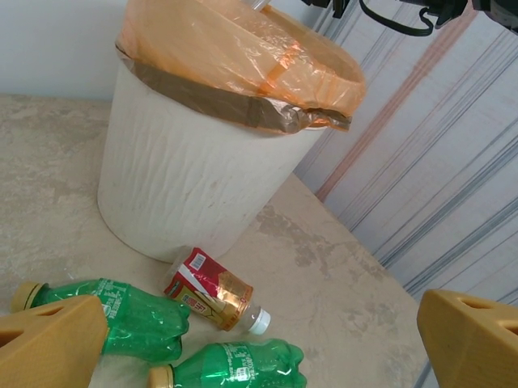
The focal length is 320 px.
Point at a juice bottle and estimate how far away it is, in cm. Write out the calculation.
Position in the image: (197, 282)
Edges: (173, 265), (266, 327)
Size in the image = √((266 - 173)² + (327 - 265)²) = 112 px
Actual size ≈ 13.2 cm
Distance from the camera = focal length × actual size / size in the image = 320 × 13.2 / 112 = 37.7 cm
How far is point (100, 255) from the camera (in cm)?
37.7
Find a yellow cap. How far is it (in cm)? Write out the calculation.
Position in the image: (24, 297)
Edges: (15, 291), (33, 301)
Size in the image = √((33 - 15)² + (301 - 291)²) = 21 px
Actual size ≈ 1.9 cm
Distance from the camera = focal length × actual size / size in the image = 320 × 1.9 / 21 = 29.0 cm
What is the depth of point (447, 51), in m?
0.60
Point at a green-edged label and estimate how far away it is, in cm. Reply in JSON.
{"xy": [241, 369], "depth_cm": 29.1}
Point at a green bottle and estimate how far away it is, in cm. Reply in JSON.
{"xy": [148, 323], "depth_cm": 30.1}
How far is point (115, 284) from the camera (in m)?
0.32
